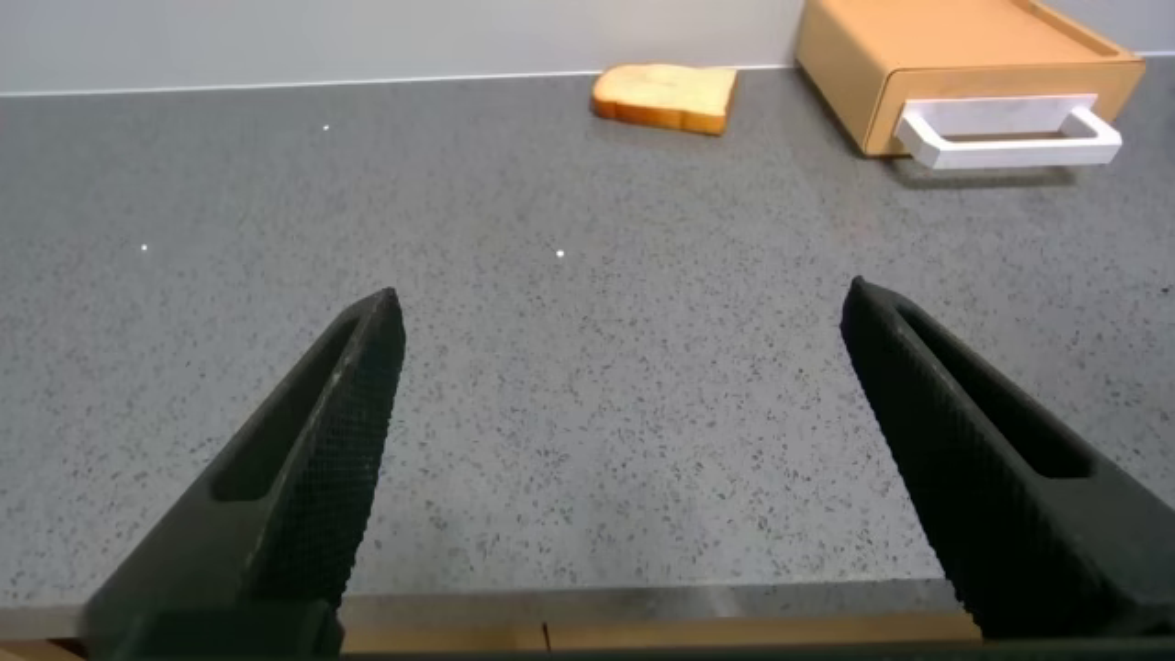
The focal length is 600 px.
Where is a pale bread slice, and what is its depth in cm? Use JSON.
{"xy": [654, 94], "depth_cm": 56.4}
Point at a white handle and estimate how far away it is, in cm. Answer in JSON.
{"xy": [1005, 116], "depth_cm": 47.1}
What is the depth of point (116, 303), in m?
0.400
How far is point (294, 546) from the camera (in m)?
0.072
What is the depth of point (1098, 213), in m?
0.442
